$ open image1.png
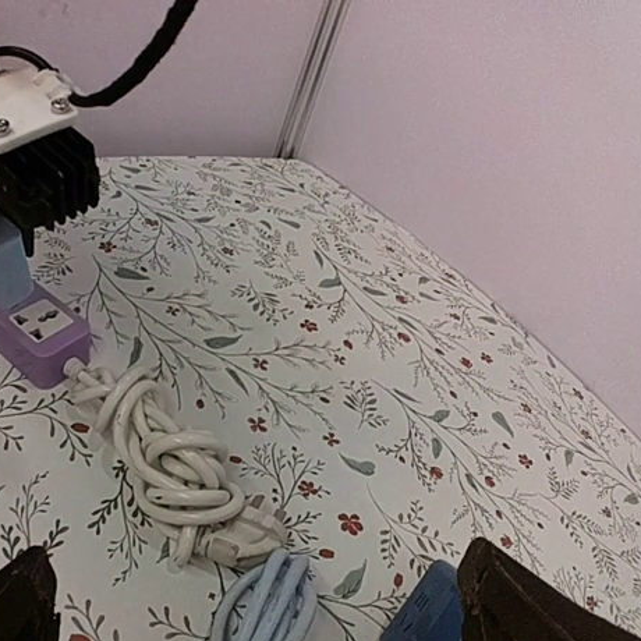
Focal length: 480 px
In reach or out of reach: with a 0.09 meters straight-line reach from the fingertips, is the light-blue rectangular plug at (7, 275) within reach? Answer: no
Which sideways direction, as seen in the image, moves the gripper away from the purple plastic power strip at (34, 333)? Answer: right
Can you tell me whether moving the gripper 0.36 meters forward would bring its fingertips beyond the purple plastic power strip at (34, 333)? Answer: yes
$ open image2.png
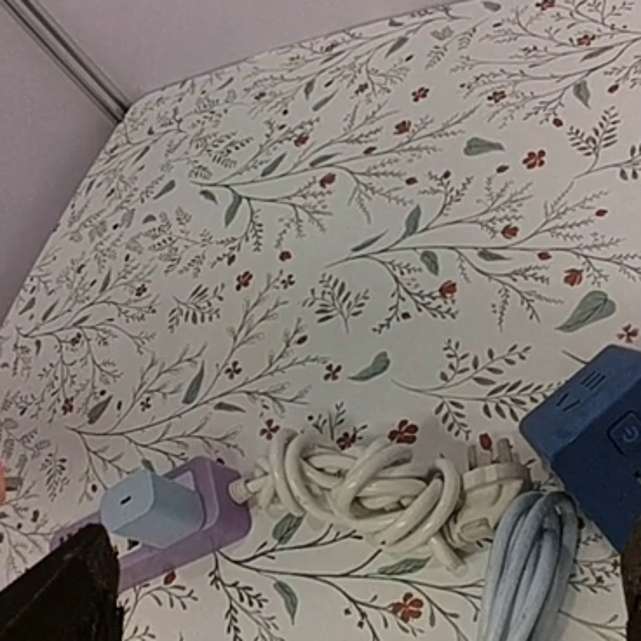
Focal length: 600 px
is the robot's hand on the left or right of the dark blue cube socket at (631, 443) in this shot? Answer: left
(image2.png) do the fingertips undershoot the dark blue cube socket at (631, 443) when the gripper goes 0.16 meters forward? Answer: no
